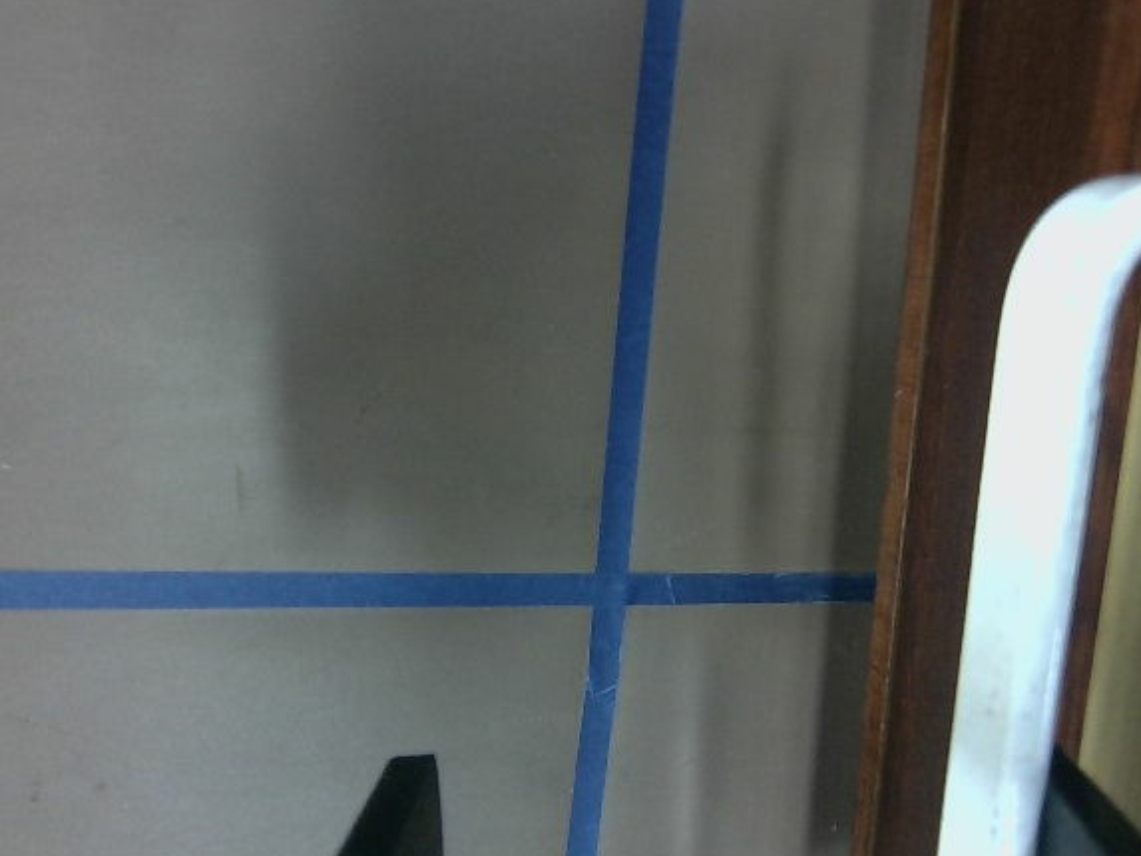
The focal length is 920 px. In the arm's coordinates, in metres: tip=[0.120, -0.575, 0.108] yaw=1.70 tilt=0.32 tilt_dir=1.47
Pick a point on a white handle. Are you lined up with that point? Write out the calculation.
White handle: at (1082, 251)
Going straight down, the gripper lands at: (567, 572)
Offset right in the picture ≈ 0.054 m
Offset up in the picture ≈ 0.087 m
Picture right, in the arm's axes = (cos(yaw), sin(yaw)) = (cos(1.70), sin(1.70)) = (-0.129, 0.992)
Picture up, in the arm's axes = (-sin(yaw), cos(yaw)) = (-0.992, -0.129)
Move = offset right · picture right + offset up · picture up = 0.054 · (-0.129, 0.992) + 0.087 · (-0.992, -0.129) = (-0.093, 0.042) m
Goal = tip + move = (0.120, -0.575) + (-0.093, 0.042) = (0.027, -0.533) m
Length of the move = √((-0.093)² + 0.042²) = 0.102 m
Lined up (within 0.02 m)? 0.102 ≥ 0.02, so no
